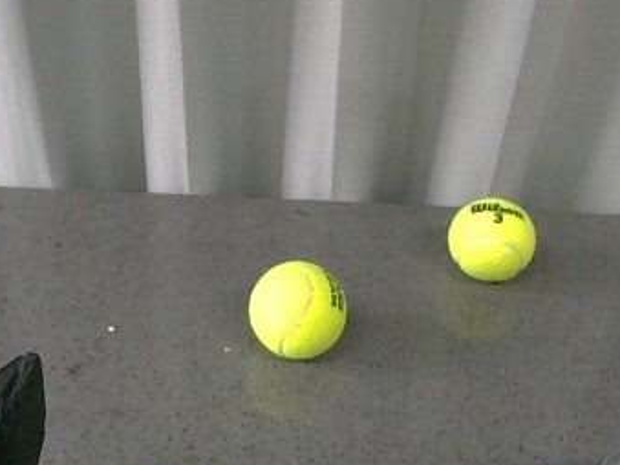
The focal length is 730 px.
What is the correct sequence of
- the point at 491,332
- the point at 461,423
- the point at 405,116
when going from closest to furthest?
the point at 461,423, the point at 491,332, the point at 405,116

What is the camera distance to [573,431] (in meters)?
0.477

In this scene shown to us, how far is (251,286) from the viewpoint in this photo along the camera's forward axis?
0.580 metres

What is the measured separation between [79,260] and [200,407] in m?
0.195

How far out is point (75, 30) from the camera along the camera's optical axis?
0.637 m

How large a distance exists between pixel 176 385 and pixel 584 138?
0.463 metres

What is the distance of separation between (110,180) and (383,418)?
1.301 feet

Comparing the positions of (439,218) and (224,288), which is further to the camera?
(439,218)

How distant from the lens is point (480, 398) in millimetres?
495

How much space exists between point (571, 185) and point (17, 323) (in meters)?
0.534

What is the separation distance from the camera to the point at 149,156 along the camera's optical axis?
69.7 cm

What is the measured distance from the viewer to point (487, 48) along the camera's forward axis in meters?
0.642

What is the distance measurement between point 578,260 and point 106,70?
459 mm

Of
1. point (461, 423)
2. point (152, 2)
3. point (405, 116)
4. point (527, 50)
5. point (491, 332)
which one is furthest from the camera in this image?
point (405, 116)

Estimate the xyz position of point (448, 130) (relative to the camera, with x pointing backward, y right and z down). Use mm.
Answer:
(-695, 130, -95)

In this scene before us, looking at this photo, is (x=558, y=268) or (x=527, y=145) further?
(x=527, y=145)

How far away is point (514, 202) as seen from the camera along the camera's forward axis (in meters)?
0.743

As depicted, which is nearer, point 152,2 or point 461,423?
point 461,423

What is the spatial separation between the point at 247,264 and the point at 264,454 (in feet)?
0.666

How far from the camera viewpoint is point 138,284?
569 mm

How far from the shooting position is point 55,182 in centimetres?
69.5

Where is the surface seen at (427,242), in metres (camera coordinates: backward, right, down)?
(-0.665, 0.105, 0.009)

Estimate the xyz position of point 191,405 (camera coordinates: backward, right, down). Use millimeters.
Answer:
(-462, -76, 110)
